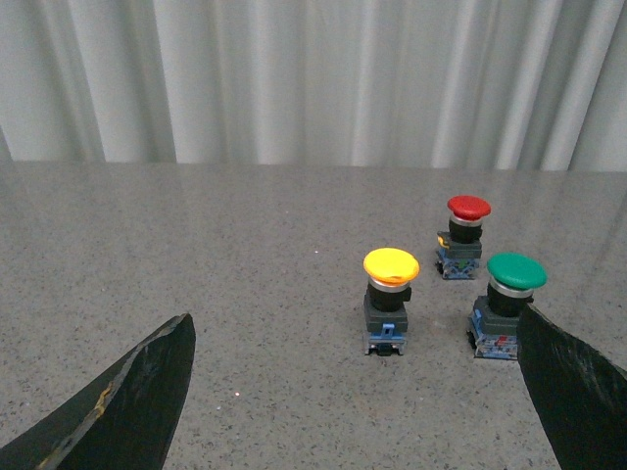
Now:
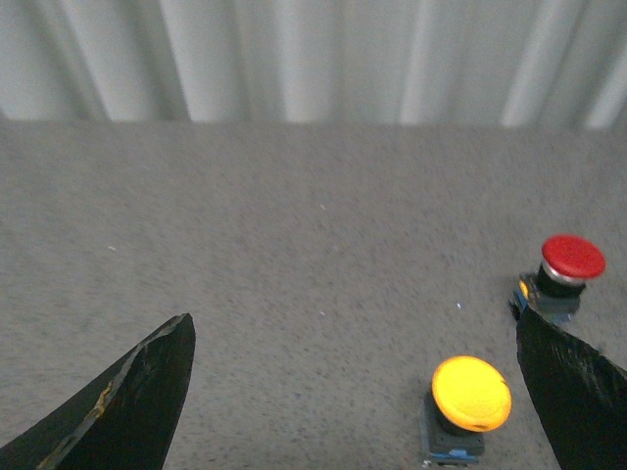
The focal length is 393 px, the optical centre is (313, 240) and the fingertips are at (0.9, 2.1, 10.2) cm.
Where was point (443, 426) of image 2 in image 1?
[375, 302]
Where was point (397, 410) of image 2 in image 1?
[344, 326]
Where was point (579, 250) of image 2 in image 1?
[473, 202]
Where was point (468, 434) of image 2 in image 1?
[394, 303]
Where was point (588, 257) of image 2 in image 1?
[479, 205]
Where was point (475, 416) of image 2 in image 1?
[393, 272]
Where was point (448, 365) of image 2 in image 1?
[374, 251]
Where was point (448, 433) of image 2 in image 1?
[378, 310]
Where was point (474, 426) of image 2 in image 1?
[392, 277]
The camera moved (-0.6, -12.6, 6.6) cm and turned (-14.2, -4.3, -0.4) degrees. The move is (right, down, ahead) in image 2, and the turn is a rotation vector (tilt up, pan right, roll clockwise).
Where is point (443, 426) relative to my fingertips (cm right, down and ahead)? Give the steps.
Match in image 1: (375, 302)
Lens distortion: small
Without the rotation = (375, 302) rotated by (14.2, 4.3, 0.4) degrees = (405, 205)
Disparity in y = 205 - 426 = -221 px
Pixels from centre = 205 - 240 = -35 px
Depth = (focal length * move down - pixels from centre * move ahead) / disparity = (393 * (-12.6) - (-35) * 6.6) / (-221) = (-4951.8 - (-231)) / (-221) = -4720.8 / (-221) = 21.4 cm
Right of the camera = (x - centre x) * depth / focal length = (443 - 313) * 21.4 / 393 = 7.1 cm
Down from the camera = (y - centre y) * depth / focal length = (426 - 240) * 21.4 / 393 = 10.1 cm
From the fingertips = (right, down, depth) - fingertips = (7.1, 10.1, 21.4) - (0.9, 2.1, 10.2) = (6.2, 8.0, 11.2) cm
Between the fingers? no
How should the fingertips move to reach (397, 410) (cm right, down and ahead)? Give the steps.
Match in image 1: (344, 326)
Lens distortion: small
Without the rotation = (344, 326) rotated by (14.2, 4.3, 0.4) degrees = (373, 228)
Disparity in y = 228 - 410 = -182 px
Pixels from centre = 228 - 240 = -12 px
Depth = (focal length * move down - pixels from centre * move ahead) / disparity = (393 * (-12.6) - (-12) * 6.6) / (-182) = (-4951.8 - (-79.2)) / (-182) = -4872.6 / (-182) = 26.8 cm
Right of the camera = (x - centre x) * depth / focal length = (397 - 313) * 26.8 / 393 = 5.7 cm
Down from the camera = (y - centre y) * depth / focal length = (410 - 240) * 26.8 / 393 = 11.6 cm
From the fingertips = (right, down, depth) - fingertips = (5.7, 11.6, 26.8) - (0.9, 2.1, 10.2) = (4.8, 9.5, 16.6) cm
Between the fingers? no
